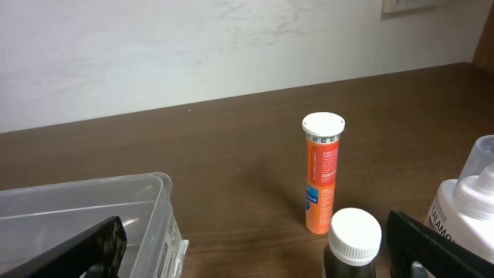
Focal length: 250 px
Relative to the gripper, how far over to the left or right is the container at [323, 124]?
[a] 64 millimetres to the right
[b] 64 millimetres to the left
a
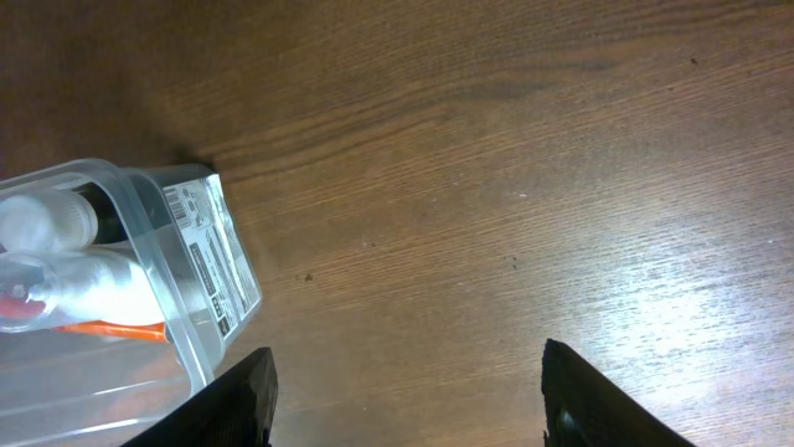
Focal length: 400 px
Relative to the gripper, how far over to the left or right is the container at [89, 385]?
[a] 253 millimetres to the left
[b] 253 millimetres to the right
a
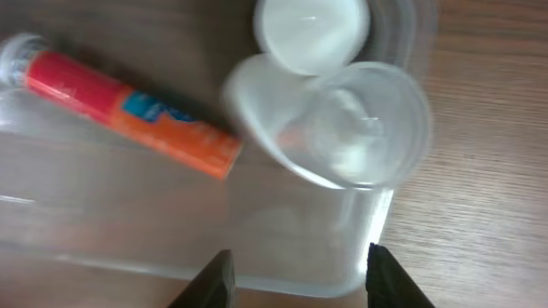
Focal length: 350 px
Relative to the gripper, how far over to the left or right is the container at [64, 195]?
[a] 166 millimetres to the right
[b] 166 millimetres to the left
b
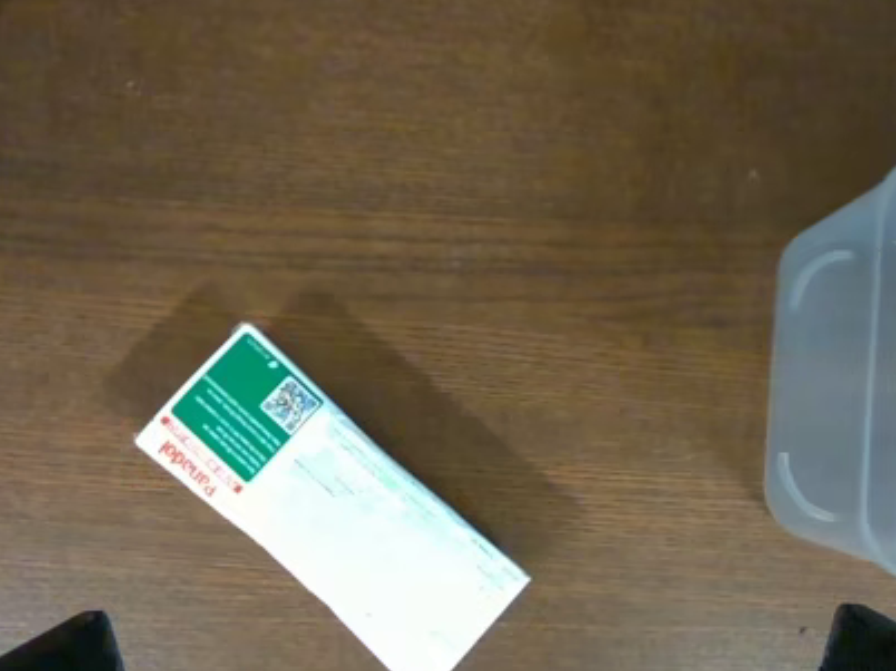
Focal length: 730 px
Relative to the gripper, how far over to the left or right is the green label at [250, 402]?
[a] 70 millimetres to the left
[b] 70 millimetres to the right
a
